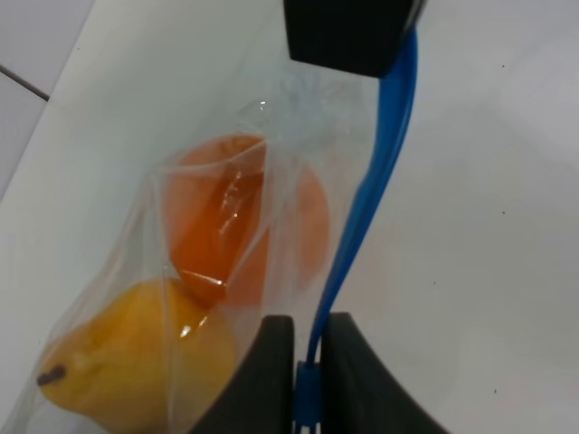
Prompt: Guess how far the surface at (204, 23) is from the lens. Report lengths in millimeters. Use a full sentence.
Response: Seen from the camera, the surface at (204, 23) lies at a depth of 431 millimeters.

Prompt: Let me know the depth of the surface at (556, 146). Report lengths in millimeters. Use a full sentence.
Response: In camera coordinates, the surface at (556, 146) has a depth of 257 millimeters.

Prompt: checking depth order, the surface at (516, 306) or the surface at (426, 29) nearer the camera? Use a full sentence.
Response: The nearer to the camera, of the surface at (516, 306) and the surface at (426, 29), is the surface at (516, 306).

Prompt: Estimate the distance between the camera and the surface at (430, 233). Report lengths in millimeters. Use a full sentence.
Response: The surface at (430, 233) has a depth from the camera of 273 millimeters.

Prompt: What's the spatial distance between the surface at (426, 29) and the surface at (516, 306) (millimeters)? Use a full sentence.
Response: From the surface at (426, 29) to the surface at (516, 306) it is 167 millimeters.

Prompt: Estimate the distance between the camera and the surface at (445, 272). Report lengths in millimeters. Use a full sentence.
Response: The range from the camera to the surface at (445, 272) is 262 millimeters.

